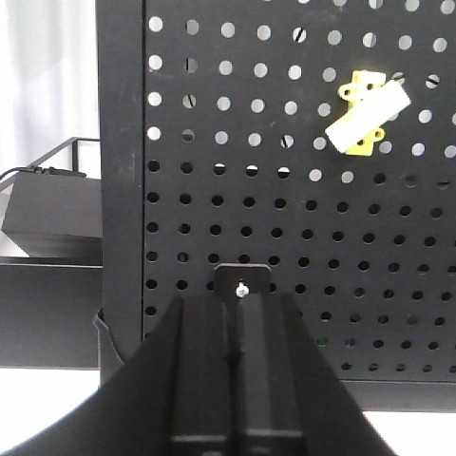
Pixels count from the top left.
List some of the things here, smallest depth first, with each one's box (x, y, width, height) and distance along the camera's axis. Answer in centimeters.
1. white rectangular block: [326, 81, 85, 72], 20.3 cm
2. yellow plastic part: [338, 70, 49, 86], 21.1 cm
3. black metal box: [2, 173, 100, 85], 28.3 cm

